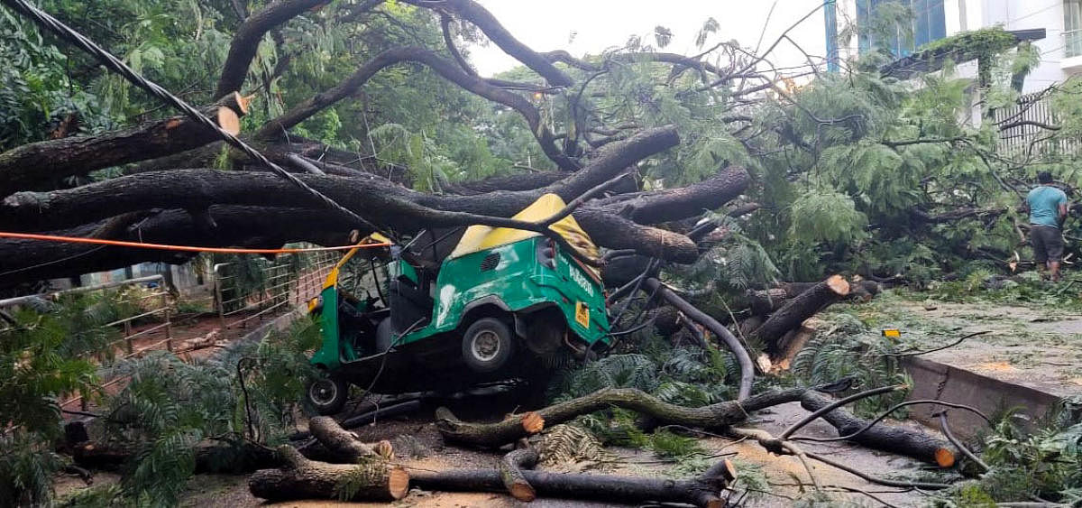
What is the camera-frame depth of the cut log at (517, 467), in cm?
452.7
